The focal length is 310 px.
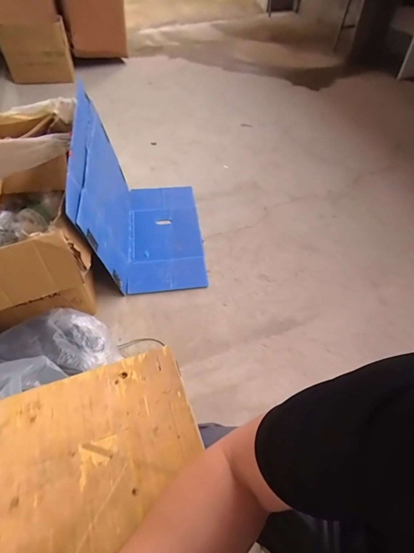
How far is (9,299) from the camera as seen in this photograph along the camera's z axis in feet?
3.462

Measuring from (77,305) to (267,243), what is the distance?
0.952 meters

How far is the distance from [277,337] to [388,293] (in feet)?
2.061

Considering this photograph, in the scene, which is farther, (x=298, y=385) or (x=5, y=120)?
(x=5, y=120)

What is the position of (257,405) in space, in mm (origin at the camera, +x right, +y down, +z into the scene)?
(187, 474, 1139)

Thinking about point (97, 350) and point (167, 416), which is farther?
point (97, 350)

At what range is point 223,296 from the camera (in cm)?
145.7

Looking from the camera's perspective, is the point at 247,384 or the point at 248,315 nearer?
the point at 247,384

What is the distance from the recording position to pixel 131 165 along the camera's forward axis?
7.177 ft

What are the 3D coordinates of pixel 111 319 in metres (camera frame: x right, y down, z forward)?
(-0.430, 0.191, 1.389)

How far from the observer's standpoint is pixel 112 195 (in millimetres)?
1562

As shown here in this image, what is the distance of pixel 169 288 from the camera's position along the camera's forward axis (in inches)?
58.23

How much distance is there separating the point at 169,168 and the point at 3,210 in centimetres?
108.5

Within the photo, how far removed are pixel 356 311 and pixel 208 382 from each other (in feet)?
2.592

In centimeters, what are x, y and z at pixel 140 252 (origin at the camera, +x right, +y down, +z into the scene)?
(-35.1, -12.4, 163.7)

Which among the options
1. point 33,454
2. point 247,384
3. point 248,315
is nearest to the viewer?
point 33,454

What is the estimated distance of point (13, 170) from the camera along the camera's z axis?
4.439 feet

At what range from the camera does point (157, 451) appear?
444 mm

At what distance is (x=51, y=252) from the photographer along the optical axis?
3.403 feet

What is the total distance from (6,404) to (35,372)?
52.5 cm

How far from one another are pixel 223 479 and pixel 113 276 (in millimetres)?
1110

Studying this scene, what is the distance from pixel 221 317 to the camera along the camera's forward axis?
1.387 metres

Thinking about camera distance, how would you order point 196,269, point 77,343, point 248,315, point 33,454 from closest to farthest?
point 33,454 → point 77,343 → point 248,315 → point 196,269
